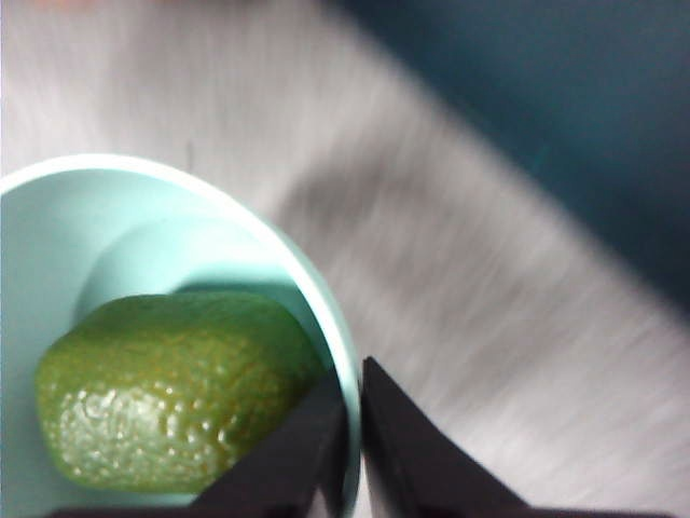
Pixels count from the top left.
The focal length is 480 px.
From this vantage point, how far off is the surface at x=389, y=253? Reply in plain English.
Its depth is about 20.2 cm.
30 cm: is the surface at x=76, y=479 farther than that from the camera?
No.
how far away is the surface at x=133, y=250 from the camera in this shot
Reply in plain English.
The surface at x=133, y=250 sits about 15.8 cm away.
